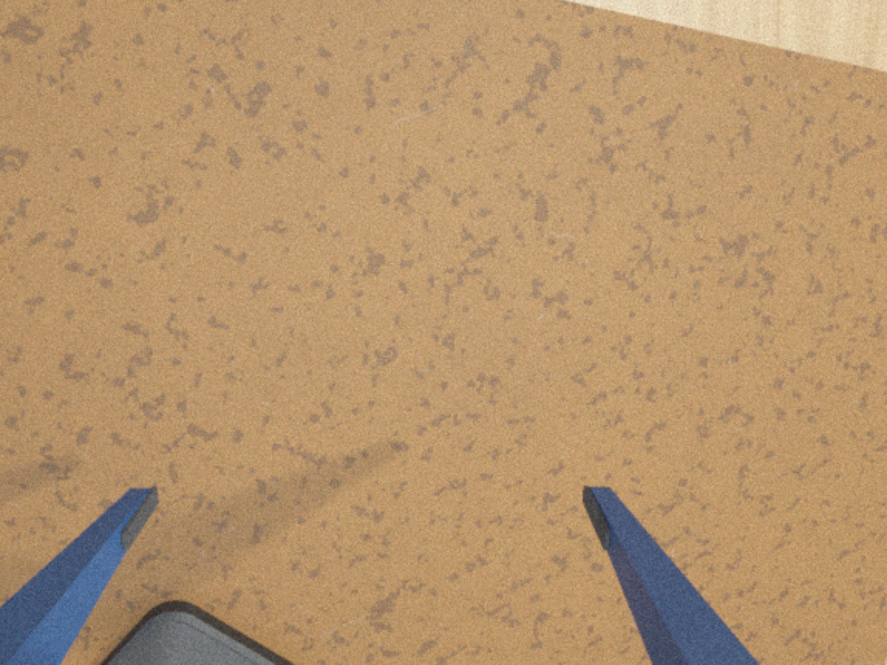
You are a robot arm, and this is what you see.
In the gripper's forward direction, the gap from the tips to pixel (498, 286) measures 6.3cm.
To line the gripper up with pixel (451, 228), it should move 2.1cm to the right and 4.9cm up.
Depth aside, aligning with pixel (498, 286) needs a move of 3.5cm to the right and 3.1cm up.
The lateral move that lines the hand up with pixel (81, 452) is 8.2cm to the left.
Pixel (451, 228) lies ahead of the gripper tips, along the gripper axis, by 6.0cm.
Along where the gripper points, the separation between its tips and pixel (81, 452) is 3.5cm.
